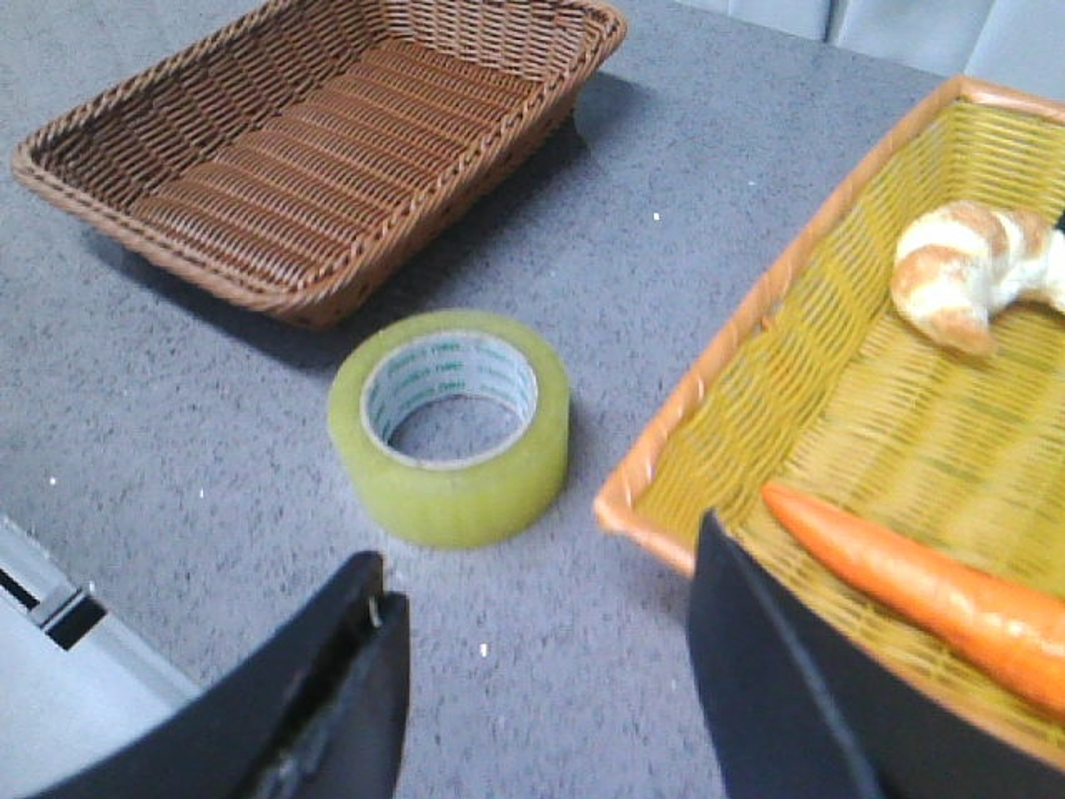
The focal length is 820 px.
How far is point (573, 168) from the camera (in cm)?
56.1
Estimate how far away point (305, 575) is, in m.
0.372
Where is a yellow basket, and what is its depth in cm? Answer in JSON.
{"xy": [816, 392], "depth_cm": 40.5}
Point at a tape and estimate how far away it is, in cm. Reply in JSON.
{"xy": [475, 500], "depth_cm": 35.0}
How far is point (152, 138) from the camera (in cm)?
53.9
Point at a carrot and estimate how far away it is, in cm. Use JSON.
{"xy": [1004, 625], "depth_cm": 29.3}
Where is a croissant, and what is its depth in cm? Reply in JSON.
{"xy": [970, 257], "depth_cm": 41.2}
